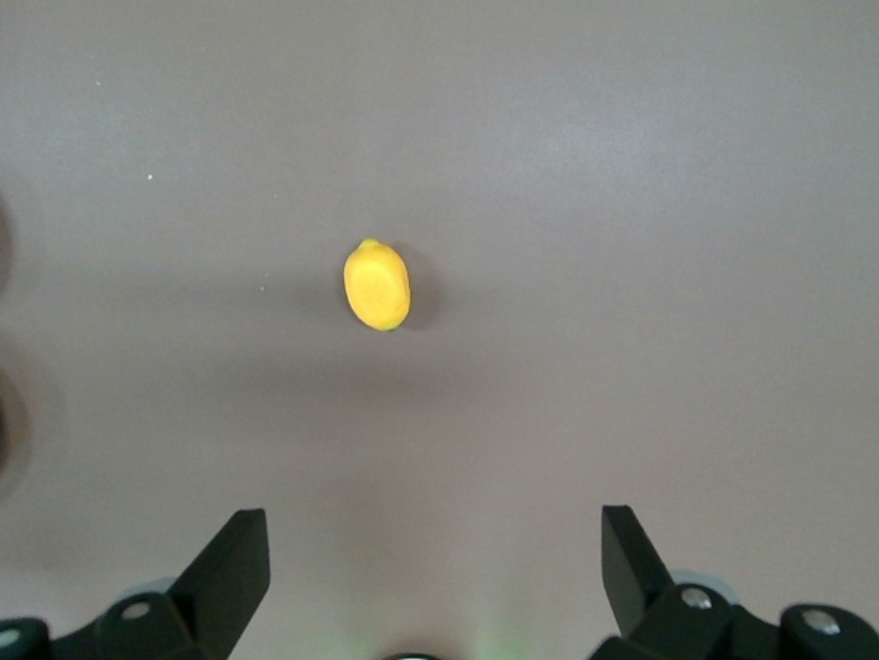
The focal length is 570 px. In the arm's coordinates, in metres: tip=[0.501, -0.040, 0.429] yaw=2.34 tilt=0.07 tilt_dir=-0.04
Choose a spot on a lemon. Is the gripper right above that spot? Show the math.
Lemon: pixel (375, 270)
Going straight down, the gripper lands at: (479, 298)
Error right in the picture ≈ -0.097 m
Error up in the picture ≈ 0.035 m
Picture right, in the arm's axes = (cos(yaw), sin(yaw)) = (cos(2.34), sin(2.34)) = (-0.696, 0.718)
Picture up, in the arm's axes = (-sin(yaw), cos(yaw)) = (-0.718, -0.696)
Move = error right * picture right + error up * picture up = -0.097 * (-0.696, 0.718) + 0.035 * (-0.718, -0.696) = (0.042, -0.094) m
Goal = tip + move = (0.501, -0.040) + (0.042, -0.094) = (0.543, -0.134) m
Length of the move = sqrt(0.042^2 + (-0.094)^2) = 0.103 m
Lined up (within 0.02 m)? 0.103 >= 0.02, so no
